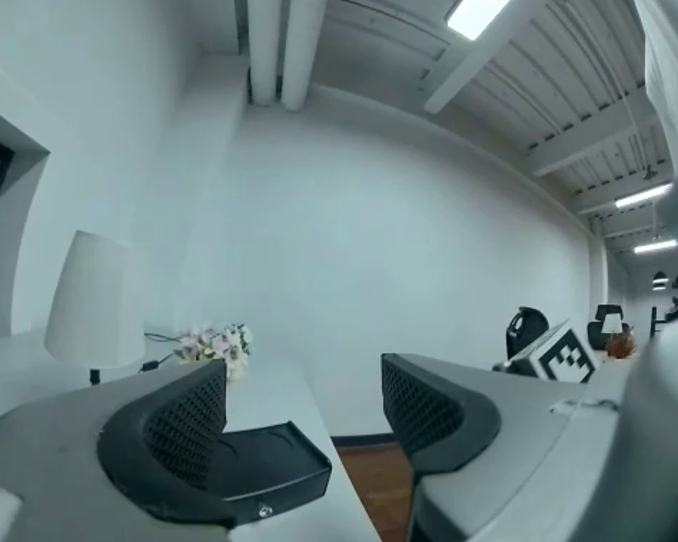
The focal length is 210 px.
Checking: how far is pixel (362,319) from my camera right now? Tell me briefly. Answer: The depth is 4.6 feet.
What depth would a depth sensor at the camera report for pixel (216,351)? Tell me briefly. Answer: 1.6 feet.
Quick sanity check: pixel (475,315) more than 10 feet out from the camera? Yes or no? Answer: no
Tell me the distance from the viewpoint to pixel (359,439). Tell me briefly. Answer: I'd say 4.7 feet.
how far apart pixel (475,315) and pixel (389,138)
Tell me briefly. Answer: About 5.2 feet, straight-line.
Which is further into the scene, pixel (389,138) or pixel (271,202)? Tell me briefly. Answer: Pixel (389,138), by depth.
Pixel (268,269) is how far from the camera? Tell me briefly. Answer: Close to 4.0 feet.
